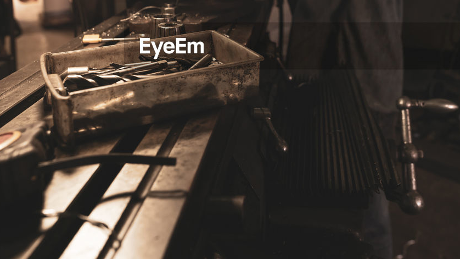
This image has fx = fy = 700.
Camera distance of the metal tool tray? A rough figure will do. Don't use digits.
One hundred centimetres
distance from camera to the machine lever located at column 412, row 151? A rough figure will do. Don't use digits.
One hundred thirty-three centimetres
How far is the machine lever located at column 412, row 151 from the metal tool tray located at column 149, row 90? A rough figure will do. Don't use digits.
Fifty-eight centimetres
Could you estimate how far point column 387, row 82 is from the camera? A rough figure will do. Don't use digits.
One hundred ninety-two centimetres
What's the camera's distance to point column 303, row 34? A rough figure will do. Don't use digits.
One hundred ninety-four centimetres
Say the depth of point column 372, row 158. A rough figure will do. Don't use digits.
One hundred nineteen centimetres
